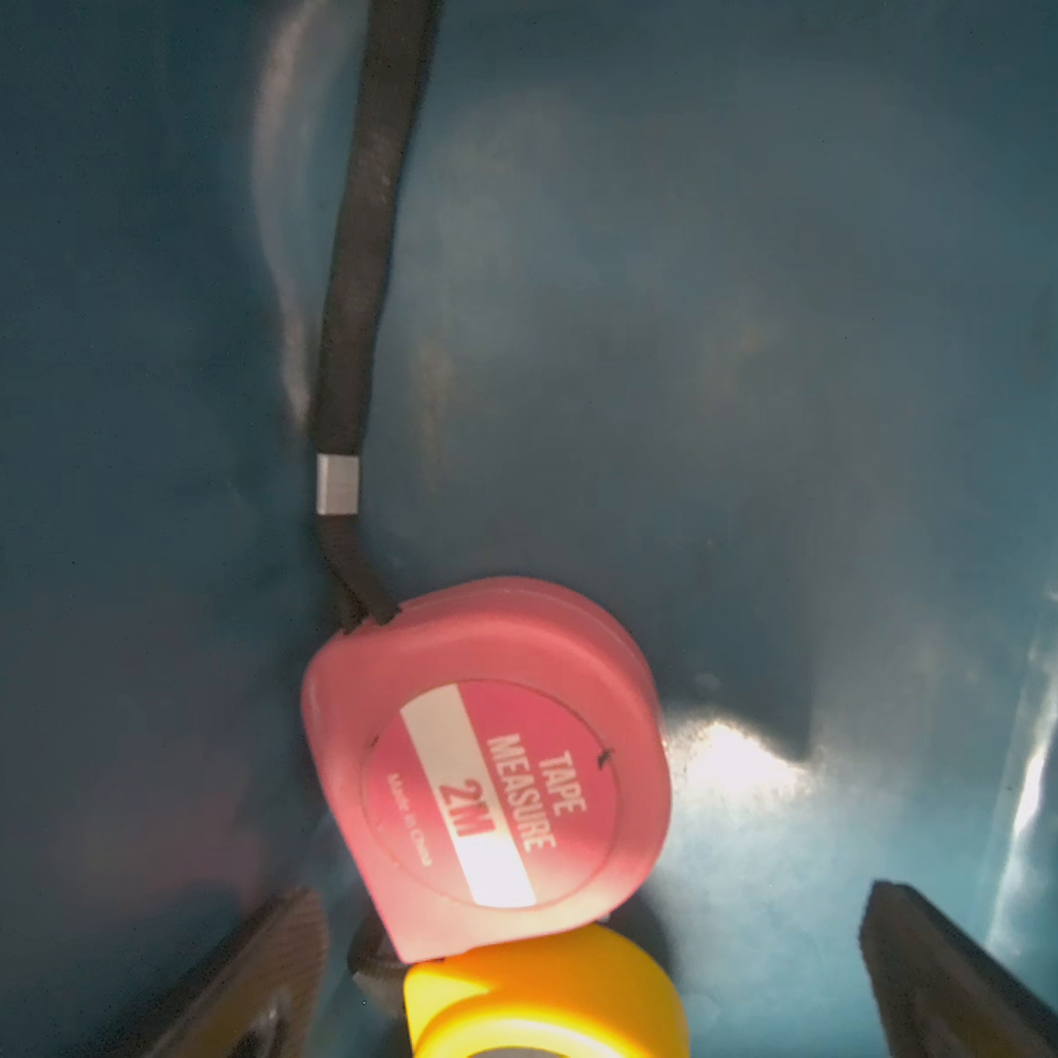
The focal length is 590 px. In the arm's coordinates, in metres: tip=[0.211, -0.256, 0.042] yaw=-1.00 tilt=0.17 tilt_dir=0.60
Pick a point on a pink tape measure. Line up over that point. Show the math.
Pink tape measure: at (486, 769)
Spot straight below the gripper: (550, 832)
Offset right in the image ≈ -0.012 m
Offset up in the image ≈ 0.011 m
Image right, in the arm's axes = (cos(yaw), sin(yaw)) = (cos(-1.00), sin(-1.00)) = (0.540, -0.841)
Image up, in the arm's axes = (-sin(yaw), cos(yaw)) = (0.841, 0.540)
Move = offset right * image right + offset up * image up = -0.012 * (0.540, -0.841) + 0.011 * (0.841, 0.540) = (0.003, 0.016) m
New position = tip + move = (0.211, -0.256) + (0.003, 0.016) = (0.214, -0.240) m
Length of the move = sqrt(0.003^2 + 0.016^2) = 0.016 m
Lined up before the move (within 0.02 m)? 0.016 < 0.02, so yes
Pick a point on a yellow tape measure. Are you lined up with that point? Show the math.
Yellow tape measure: at (542, 1000)
Spot straight below the gripper: (550, 832)
Offset right in the image ≈ -0.002 m
Offset up in the image ≈ -0.037 m
Image right, in the arm's axes = (cos(yaw), sin(yaw)) = (cos(-1.00), sin(-1.00)) = (0.540, -0.841)
Image up, in the arm's axes = (-sin(yaw), cos(yaw)) = (0.841, 0.540)
Move = offset right * image right + offset up * image up = -0.002 * (0.540, -0.841) + (-0.037) * (0.841, 0.540) = (-0.032, -0.018) m
New position = tip + move = (0.211, -0.256) + (-0.032, -0.018) = (0.179, -0.274) m
Length of the move = sqrt((-0.032)^2 + (-0.018)^2) = 0.037 m
Lined up (within 0.02 m)? 0.037 >= 0.02, so no
